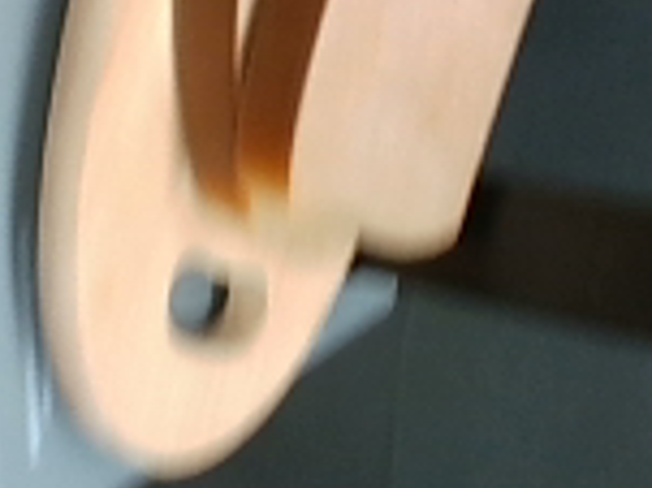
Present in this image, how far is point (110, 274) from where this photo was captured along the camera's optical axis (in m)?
0.238

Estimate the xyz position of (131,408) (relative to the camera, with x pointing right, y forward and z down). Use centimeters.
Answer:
(-3.7, 25.2, 3.2)

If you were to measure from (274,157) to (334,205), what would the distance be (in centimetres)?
2.2

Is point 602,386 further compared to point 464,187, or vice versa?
point 602,386

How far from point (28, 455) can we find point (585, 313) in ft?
0.426

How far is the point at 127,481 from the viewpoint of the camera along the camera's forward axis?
0.286 meters

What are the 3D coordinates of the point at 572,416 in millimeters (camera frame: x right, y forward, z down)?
(94, 519, 66)

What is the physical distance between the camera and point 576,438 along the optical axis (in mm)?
521

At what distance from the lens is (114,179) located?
0.764ft

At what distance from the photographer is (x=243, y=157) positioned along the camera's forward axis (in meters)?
0.239

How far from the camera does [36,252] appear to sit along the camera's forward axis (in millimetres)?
234

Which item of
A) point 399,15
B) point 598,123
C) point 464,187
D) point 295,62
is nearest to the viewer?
point 295,62

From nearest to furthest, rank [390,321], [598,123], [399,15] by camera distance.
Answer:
[399,15]
[598,123]
[390,321]

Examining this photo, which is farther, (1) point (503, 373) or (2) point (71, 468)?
(1) point (503, 373)

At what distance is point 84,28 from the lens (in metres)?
0.223

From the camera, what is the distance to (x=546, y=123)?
1.657ft

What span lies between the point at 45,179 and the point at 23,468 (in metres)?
0.063

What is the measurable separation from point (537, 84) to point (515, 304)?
207mm

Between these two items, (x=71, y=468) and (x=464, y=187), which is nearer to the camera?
(x=71, y=468)

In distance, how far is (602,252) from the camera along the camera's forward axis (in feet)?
1.005

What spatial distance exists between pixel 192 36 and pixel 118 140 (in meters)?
0.023

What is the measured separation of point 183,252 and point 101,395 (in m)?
0.033

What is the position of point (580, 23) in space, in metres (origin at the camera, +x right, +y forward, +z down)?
(0.092, 0.491, -0.080)
